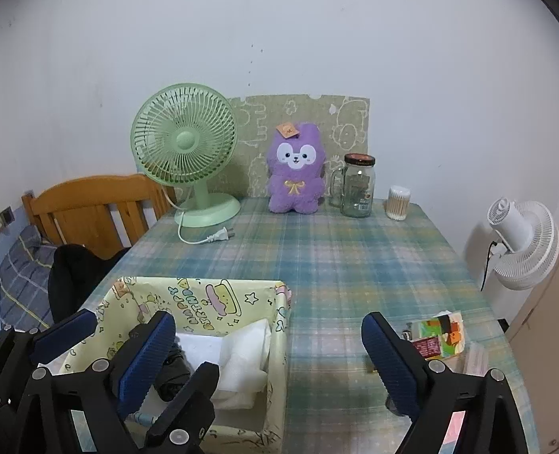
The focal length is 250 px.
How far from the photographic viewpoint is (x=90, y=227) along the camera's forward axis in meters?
0.762

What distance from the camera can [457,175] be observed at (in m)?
0.587

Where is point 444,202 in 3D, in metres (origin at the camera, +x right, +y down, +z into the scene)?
(0.510, -0.084, 0.634)

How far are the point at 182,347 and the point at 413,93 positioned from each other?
2.396 ft

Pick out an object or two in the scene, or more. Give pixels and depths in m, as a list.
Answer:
- bench (349, 259): 0.421 m

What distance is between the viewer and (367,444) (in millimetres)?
154

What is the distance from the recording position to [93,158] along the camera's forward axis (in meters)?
0.649

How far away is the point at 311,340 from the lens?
279mm

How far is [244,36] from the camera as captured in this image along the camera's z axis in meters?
0.476

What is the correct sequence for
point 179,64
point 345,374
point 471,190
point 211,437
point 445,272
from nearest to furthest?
point 211,437 < point 345,374 < point 445,272 < point 179,64 < point 471,190

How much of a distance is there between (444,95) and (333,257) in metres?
0.554

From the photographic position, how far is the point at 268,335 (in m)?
0.219

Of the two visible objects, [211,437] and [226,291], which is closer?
[211,437]

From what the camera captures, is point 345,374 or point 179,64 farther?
point 179,64

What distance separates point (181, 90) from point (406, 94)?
0.532 meters

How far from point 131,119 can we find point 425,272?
836 millimetres

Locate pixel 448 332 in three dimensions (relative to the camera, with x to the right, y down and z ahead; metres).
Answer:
(0.207, 0.121, 0.224)

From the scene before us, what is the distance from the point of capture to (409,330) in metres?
0.263
